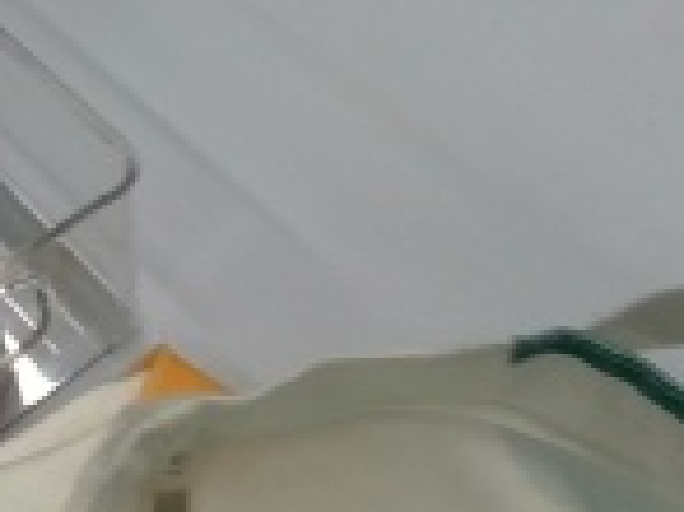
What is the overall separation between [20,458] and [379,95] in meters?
0.201

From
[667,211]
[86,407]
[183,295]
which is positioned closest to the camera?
[86,407]

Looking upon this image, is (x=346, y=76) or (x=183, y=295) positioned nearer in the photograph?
(x=183, y=295)

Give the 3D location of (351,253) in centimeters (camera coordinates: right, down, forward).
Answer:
(0.2, -0.1, 33.1)

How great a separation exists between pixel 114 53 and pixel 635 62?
197 millimetres

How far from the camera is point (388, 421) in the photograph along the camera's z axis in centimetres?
21.9

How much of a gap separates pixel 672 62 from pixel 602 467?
0.226m

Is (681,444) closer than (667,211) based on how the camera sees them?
Yes

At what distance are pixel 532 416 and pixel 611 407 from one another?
1.7cm

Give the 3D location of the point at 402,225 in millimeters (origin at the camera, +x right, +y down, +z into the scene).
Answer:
(19, -10, 340)

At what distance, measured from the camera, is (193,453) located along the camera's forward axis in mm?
220

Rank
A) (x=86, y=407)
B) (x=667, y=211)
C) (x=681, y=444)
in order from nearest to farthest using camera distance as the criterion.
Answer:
(x=681, y=444)
(x=86, y=407)
(x=667, y=211)

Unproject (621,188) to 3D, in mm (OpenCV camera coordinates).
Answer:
(95, -23, 360)

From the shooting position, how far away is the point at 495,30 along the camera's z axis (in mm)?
398

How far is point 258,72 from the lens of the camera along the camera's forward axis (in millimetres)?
371

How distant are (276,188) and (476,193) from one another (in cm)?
6.8

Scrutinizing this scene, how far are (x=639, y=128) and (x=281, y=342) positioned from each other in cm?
15.9

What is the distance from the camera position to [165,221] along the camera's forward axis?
1.076 ft

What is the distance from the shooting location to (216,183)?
0.339 metres

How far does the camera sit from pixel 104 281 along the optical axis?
0.279m

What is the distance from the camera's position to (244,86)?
0.366 m

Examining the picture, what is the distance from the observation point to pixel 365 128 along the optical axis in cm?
36.1

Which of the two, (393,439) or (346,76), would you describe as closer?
(393,439)
